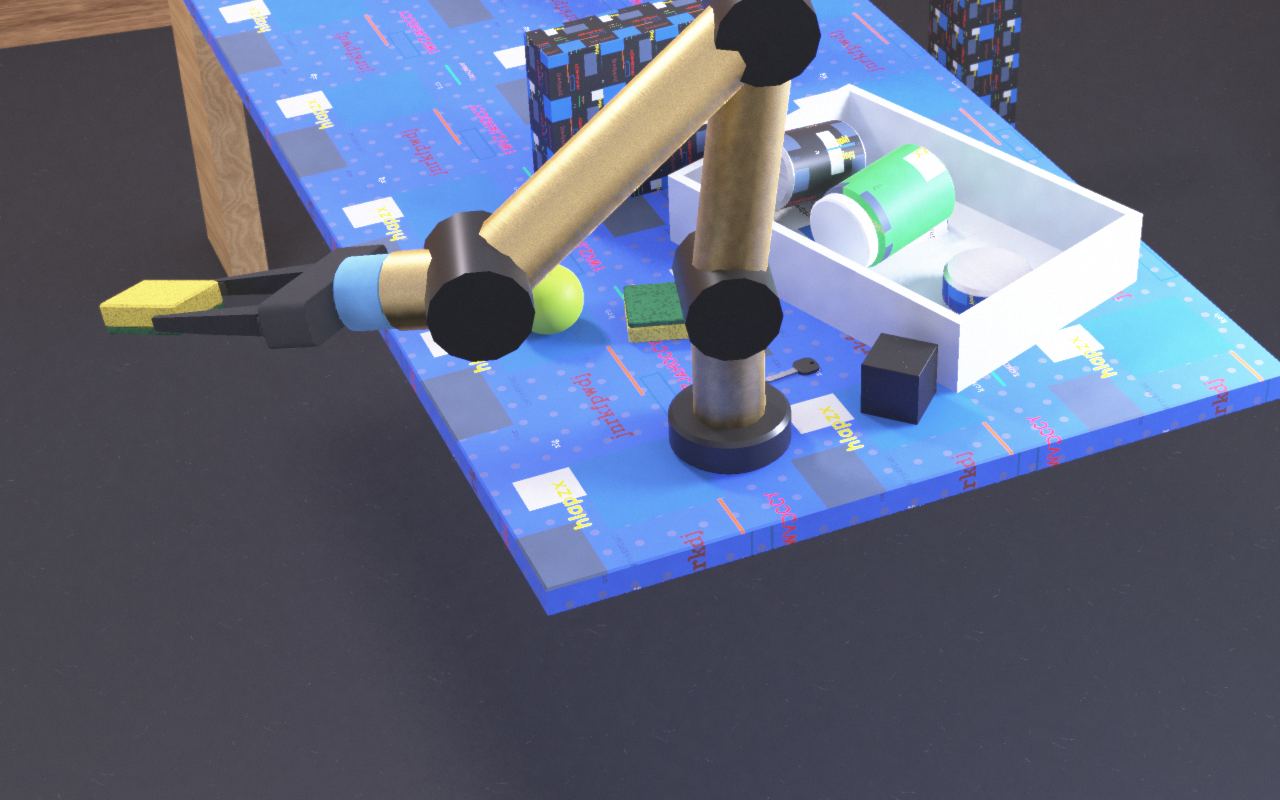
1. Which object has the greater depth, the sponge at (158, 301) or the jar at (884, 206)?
Looks like the jar.
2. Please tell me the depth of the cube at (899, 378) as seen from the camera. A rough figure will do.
The camera is 212 centimetres from the cube at (899, 378).
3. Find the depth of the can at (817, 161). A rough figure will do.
Roughly 234 centimetres from the viewpoint.
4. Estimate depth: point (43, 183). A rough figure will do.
Roughly 423 centimetres.
